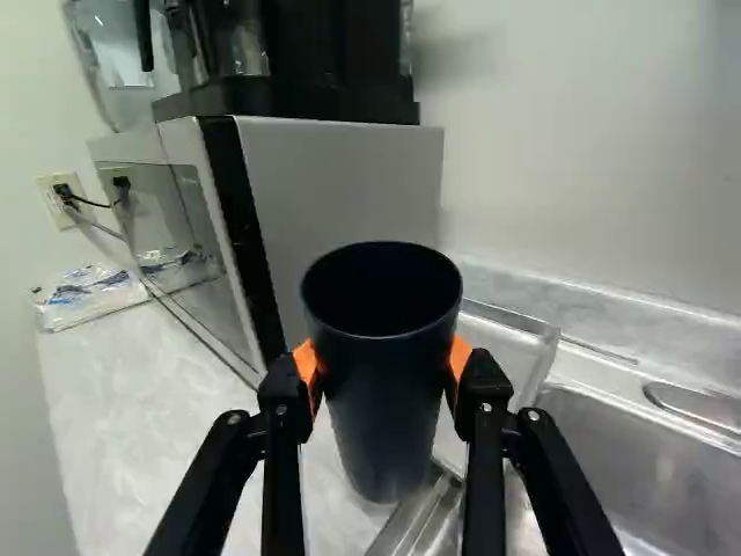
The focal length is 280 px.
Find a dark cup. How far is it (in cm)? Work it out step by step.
Position in the image: (382, 300)
Opposite edges: (372, 242), (421, 480)
Size in the image = √((421 - 372)² + (480 - 242)²) = 243 px
Physical size ≈ 16.6 cm
Depth = focal length · physical size / size in the image = 280 · 16.6 / 243 = 19.1 cm
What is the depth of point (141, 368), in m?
0.432
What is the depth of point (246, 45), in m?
0.366
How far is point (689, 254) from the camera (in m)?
0.372
